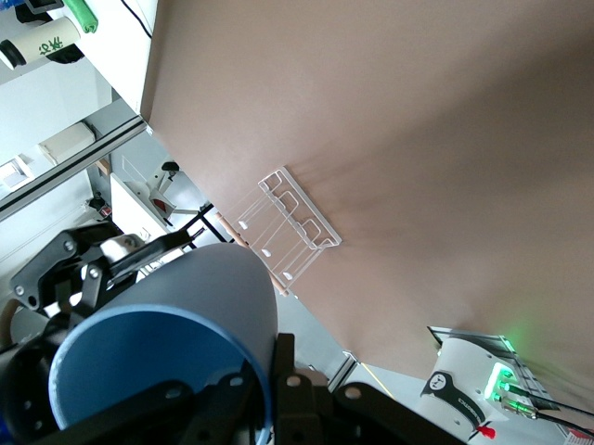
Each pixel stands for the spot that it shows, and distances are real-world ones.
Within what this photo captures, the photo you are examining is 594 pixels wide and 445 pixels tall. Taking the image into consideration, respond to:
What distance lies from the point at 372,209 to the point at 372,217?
0.92 inches

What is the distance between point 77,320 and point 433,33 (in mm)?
451

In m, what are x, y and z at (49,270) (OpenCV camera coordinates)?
(-0.178, 0.033, 0.253)

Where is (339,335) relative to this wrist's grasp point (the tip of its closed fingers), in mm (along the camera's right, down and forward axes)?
(161, 361, 1192)

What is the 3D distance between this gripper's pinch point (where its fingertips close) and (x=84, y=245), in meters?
0.169

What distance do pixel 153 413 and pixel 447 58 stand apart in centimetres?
46.0

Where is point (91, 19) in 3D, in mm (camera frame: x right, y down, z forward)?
(-537, -530, 918)

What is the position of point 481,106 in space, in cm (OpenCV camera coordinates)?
(22.1, -14.3, 43.2)

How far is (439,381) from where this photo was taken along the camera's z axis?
763mm

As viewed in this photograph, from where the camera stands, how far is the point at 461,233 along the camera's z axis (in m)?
0.593

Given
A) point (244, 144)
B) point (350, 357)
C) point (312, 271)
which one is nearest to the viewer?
point (244, 144)

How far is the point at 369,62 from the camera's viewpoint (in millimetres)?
492

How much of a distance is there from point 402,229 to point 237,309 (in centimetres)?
60.4

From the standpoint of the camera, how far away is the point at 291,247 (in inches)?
41.89

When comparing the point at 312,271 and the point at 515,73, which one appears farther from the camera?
the point at 312,271

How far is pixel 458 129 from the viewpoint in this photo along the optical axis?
47.3 cm

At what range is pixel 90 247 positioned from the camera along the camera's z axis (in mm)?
249

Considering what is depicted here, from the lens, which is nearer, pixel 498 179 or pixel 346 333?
pixel 498 179

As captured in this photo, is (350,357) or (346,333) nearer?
(346,333)

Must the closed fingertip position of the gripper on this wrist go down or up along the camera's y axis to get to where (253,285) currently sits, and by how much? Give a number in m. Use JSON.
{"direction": "up", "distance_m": 0.033}

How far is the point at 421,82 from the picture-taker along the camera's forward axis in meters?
0.462

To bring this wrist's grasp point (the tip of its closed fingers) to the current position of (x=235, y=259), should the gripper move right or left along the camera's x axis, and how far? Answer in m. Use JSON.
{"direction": "left", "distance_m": 0.019}

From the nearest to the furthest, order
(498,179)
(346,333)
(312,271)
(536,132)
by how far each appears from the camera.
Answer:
(536,132) < (498,179) < (312,271) < (346,333)

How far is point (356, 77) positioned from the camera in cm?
52.2

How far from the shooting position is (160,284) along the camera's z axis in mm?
127

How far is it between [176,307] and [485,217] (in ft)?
1.757

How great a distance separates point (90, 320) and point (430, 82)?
46.3cm
